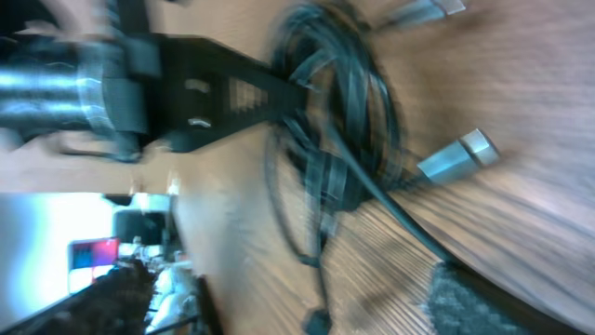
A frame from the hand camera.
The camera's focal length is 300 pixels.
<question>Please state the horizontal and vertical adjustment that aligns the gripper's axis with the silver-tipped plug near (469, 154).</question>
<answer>3.0 inches to the right, then 0.8 inches up.</answer>
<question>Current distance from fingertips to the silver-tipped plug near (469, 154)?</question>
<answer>3.7 inches.</answer>
